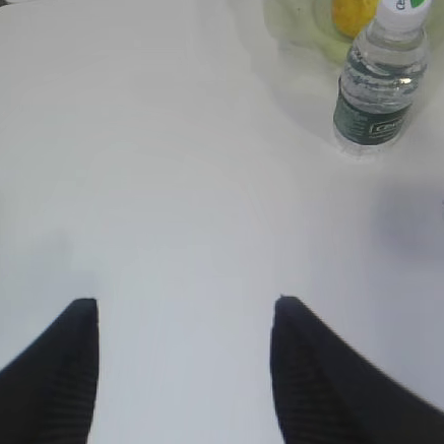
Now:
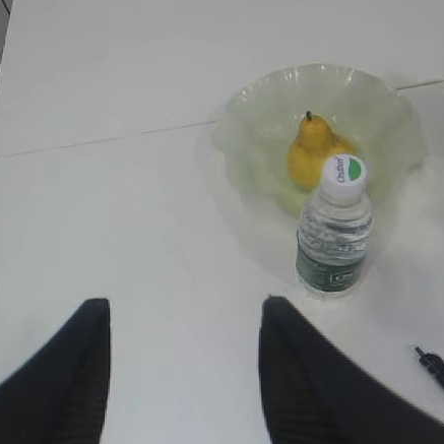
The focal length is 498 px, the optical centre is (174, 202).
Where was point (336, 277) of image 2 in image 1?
[377, 128]
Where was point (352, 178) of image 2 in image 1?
[413, 5]
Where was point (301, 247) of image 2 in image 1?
[342, 95]
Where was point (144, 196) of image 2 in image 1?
[172, 47]
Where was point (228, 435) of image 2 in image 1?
[252, 280]
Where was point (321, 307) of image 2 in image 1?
[355, 162]
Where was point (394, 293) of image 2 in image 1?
[436, 148]
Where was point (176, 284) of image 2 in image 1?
[204, 139]
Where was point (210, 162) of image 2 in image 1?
[245, 8]
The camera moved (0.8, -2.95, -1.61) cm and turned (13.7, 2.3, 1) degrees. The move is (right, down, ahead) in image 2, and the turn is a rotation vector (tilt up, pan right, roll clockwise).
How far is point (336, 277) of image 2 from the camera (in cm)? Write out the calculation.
In image 1: (377, 128)
Lens distortion: small
Without the rotation = (377, 128) rotated by (-13.7, -2.3, -1) degrees = (352, 245)
Disparity in y = 245 - 277 = -32 px
Pixels from centre = 245 - 202 = 43 px
Depth = (focal length · move down - pixels from centre · move ahead) / disparity = (498 · (-2.95) - 43 · (-1.61)) / (-32) = (-1469.1 - (-69.23)) / (-32) = -1399.87 / (-32) = 43.7 cm
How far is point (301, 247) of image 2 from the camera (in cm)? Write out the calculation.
In image 1: (342, 95)
Lens distortion: small
Without the rotation = (342, 95) rotated by (-13.7, -2.3, -1) degrees = (316, 214)
Disparity in y = 214 - 247 = -33 px
Pixels from centre = 214 - 202 = 12 px
Depth = (focal length · move down - pixels from centre · move ahead) / disparity = (498 · (-2.95) - 12 · (-1.61)) / (-33) = (-1469.1 - (-19.32)) / (-33) = -1449.78 / (-33) = 43.9 cm
